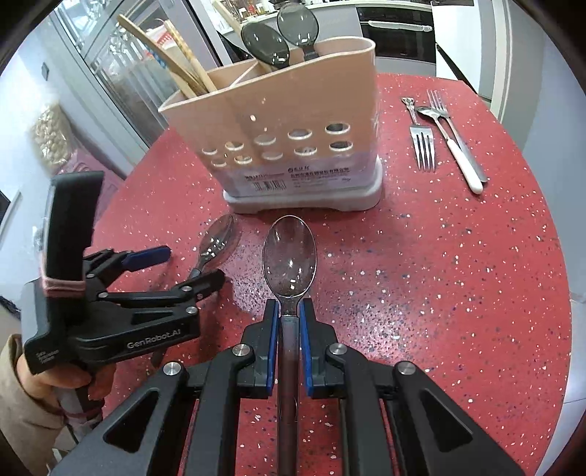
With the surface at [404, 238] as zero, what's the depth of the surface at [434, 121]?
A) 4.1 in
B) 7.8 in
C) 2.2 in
C)
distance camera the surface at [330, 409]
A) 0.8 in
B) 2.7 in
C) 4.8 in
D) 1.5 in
C)
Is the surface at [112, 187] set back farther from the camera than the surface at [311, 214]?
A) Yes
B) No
A)
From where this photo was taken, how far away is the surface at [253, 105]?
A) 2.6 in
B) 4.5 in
B)
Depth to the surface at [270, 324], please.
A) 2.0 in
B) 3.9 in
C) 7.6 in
B)
